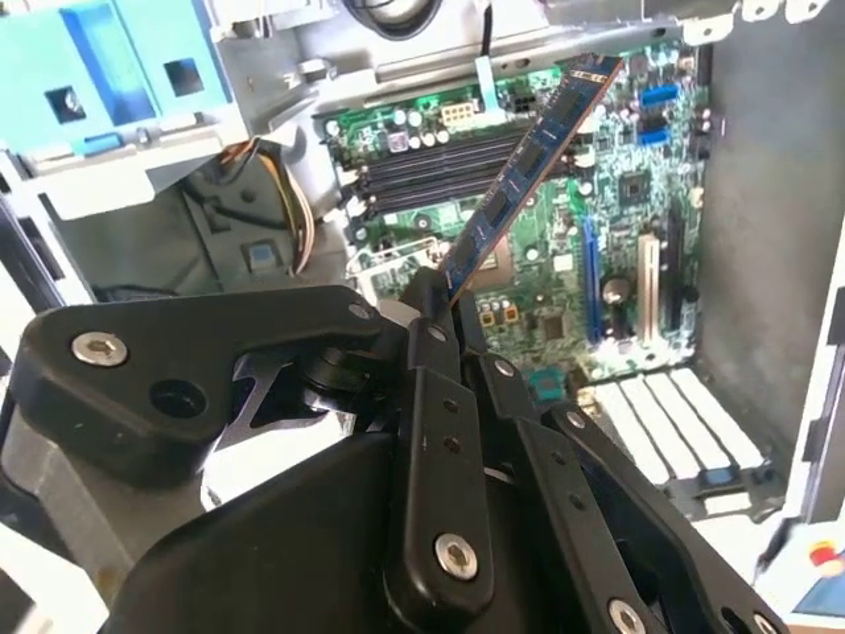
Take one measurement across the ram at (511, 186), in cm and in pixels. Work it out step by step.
Physical size ~ 7.2 cm
Endpoints: (446, 278), (605, 55)
Size in the image = sqrt((605 - 446)**2 + (278 - 55)**2) = 274 px
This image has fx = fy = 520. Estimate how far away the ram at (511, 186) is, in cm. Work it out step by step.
Depth = focal length * physical size / size in the image = 520 * 7.2 / 274 = 13.7 cm
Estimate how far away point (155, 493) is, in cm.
6.6
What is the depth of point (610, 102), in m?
0.327
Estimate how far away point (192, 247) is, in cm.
35.9
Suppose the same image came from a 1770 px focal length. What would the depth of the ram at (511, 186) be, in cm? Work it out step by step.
Depth = focal length * physical size / size in the image = 1770 * 7.2 / 274 = 46.5 cm
